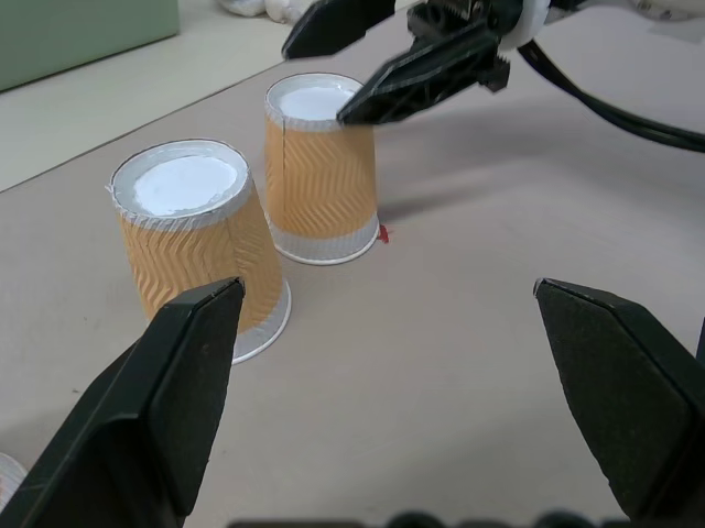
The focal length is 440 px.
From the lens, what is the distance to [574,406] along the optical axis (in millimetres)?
88

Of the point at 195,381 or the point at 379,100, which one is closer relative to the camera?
the point at 195,381

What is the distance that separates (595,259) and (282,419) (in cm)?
19.9

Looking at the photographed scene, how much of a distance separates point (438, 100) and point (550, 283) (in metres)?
0.142

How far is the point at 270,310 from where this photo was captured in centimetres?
20.9

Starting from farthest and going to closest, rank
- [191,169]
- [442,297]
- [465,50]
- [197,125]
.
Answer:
1. [197,125]
2. [442,297]
3. [465,50]
4. [191,169]

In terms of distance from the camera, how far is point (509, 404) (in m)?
0.192

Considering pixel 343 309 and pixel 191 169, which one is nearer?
pixel 191 169

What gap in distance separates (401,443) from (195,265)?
109 mm

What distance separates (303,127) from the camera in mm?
197

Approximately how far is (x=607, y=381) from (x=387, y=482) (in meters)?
0.116

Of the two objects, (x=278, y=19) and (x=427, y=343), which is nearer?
(x=427, y=343)

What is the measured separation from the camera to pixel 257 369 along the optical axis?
0.202 meters

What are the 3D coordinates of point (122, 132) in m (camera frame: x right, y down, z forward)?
(-0.179, -0.101, 0.334)

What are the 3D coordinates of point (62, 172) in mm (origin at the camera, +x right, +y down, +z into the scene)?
(-202, -63, 298)

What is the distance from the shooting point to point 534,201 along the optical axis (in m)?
0.292

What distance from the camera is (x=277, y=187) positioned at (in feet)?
0.742

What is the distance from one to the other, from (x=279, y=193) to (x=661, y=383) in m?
0.191

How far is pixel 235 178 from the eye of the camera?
0.170 m

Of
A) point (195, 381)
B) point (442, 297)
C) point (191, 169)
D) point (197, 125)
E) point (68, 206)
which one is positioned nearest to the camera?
point (195, 381)

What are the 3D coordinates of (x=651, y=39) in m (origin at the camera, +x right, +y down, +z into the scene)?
(0.349, -0.264, 0.511)

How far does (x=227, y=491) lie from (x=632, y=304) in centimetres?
15.3

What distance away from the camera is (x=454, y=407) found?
19.1 cm
